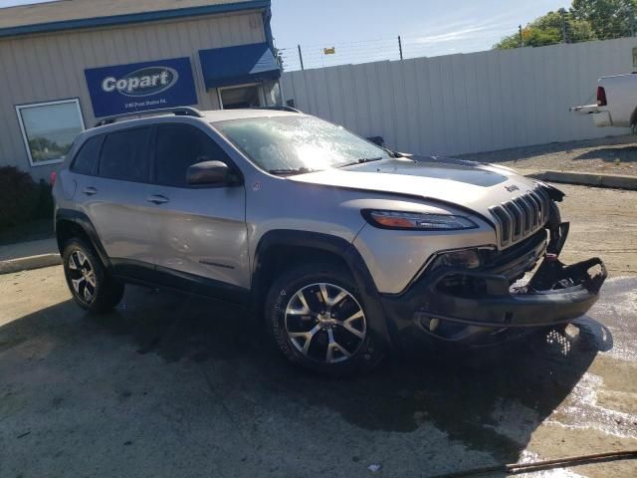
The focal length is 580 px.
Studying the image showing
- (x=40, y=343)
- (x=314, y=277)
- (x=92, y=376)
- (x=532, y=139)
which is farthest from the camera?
(x=532, y=139)

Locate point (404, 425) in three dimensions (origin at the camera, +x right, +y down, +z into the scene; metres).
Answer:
(0.47, 1.02, 3.18)

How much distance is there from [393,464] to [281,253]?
1.49 metres

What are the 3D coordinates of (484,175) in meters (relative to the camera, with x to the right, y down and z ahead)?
(1.10, -0.42, 3.87)

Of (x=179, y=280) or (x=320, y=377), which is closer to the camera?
(x=320, y=377)

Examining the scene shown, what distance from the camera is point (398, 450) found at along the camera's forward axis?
2.96 meters

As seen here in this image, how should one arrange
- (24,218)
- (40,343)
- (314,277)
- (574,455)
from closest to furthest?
(574,455) < (314,277) < (40,343) < (24,218)

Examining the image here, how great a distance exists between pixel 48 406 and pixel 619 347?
12.4 ft

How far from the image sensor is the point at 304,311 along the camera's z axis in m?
3.66

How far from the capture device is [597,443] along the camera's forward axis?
288 centimetres

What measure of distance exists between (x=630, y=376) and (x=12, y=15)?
49.4 ft

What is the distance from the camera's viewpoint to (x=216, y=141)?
13.7ft

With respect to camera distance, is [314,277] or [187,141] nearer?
[314,277]

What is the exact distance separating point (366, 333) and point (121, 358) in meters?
2.08

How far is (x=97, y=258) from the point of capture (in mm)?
5344

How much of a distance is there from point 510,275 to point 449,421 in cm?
90

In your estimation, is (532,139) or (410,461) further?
(532,139)

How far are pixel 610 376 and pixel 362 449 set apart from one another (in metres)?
1.62

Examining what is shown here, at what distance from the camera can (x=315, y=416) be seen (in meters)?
3.36

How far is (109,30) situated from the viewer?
12242mm

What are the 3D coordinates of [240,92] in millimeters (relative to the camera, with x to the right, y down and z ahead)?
(-1784, -3352, 13336)

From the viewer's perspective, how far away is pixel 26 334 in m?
5.30

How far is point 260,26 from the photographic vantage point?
1262 cm
